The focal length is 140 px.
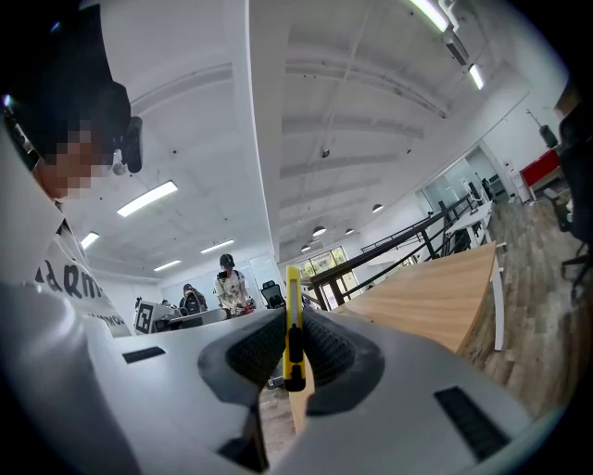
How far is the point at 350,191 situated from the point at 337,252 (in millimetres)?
4008

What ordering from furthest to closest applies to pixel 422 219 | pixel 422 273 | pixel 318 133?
pixel 422 219 > pixel 318 133 > pixel 422 273

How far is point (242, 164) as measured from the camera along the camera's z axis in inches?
109.40

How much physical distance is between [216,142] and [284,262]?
6.645 meters

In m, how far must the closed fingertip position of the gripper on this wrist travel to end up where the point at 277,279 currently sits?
5.586

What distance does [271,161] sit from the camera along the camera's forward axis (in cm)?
126.0

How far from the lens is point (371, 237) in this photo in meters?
7.743

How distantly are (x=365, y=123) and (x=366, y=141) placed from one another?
0.709 meters

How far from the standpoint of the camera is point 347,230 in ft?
25.599

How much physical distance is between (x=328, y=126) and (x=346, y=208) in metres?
4.891

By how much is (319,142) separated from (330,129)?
1.328 feet

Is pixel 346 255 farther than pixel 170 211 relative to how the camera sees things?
Yes

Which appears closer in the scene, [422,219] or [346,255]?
[422,219]

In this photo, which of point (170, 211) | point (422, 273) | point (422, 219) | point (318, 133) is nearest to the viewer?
point (422, 273)

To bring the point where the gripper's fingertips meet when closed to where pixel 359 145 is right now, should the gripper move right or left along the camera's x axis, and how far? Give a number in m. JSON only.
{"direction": "right", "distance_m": 1.809}

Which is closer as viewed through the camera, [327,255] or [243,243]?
[243,243]

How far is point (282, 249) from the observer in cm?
740.9

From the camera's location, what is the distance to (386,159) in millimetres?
4272

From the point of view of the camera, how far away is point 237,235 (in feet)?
19.270

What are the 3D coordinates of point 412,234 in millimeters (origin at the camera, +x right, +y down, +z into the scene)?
(1360, -59, 1348)

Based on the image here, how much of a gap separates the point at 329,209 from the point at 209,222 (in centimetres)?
504.0

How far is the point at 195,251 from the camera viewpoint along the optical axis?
5.356 metres

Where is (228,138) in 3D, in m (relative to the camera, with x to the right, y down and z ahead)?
(-1.217, -1.820, 2.067)

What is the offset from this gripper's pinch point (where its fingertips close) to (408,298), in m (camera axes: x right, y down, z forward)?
(0.564, 0.239, 0.447)

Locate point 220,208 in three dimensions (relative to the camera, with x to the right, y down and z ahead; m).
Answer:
(-2.301, -0.956, 3.957)

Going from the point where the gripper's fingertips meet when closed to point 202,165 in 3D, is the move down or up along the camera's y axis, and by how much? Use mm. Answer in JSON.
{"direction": "up", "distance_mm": 1552}

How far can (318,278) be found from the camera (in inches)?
42.47
